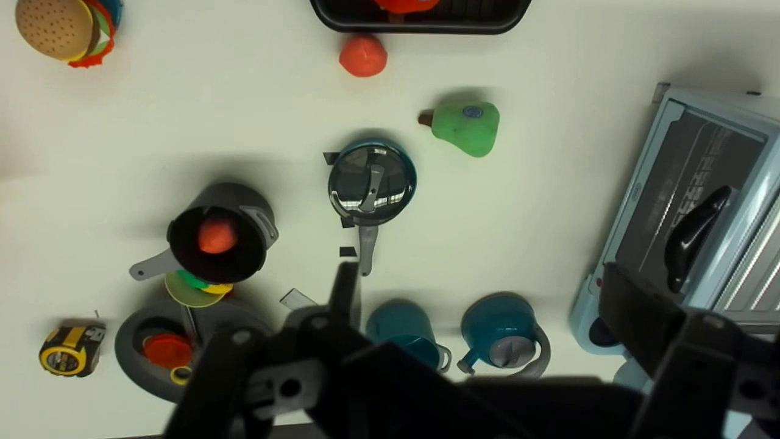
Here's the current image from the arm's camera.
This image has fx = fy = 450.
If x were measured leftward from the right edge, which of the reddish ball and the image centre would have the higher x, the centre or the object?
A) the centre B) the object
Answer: B
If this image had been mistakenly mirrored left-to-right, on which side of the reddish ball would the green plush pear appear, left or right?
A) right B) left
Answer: B
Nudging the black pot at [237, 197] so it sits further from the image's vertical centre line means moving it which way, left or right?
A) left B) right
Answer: A
